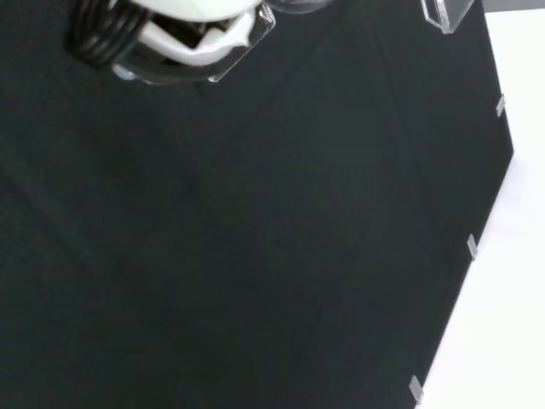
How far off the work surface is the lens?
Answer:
30.1 cm.
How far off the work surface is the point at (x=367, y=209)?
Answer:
0.0 cm.
